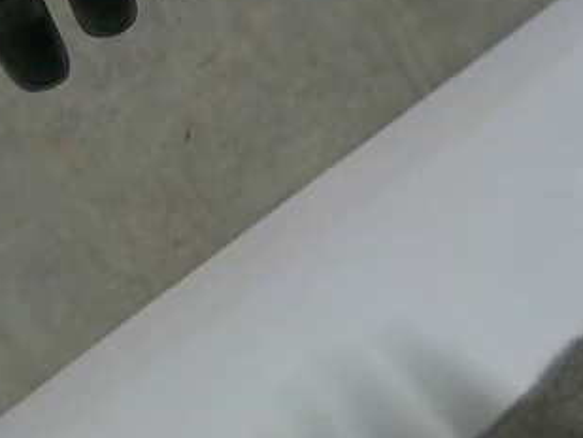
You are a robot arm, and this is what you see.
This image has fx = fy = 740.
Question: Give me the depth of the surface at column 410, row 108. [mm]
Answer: 704 millimeters.

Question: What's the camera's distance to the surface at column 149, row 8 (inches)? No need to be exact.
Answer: 25 inches.

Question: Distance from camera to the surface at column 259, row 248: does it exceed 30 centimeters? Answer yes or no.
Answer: Yes.

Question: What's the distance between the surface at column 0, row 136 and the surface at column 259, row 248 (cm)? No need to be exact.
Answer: 24 centimeters.

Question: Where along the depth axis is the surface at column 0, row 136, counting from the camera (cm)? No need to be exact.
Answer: 64 centimeters.

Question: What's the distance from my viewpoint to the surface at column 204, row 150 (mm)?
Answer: 677 millimeters.

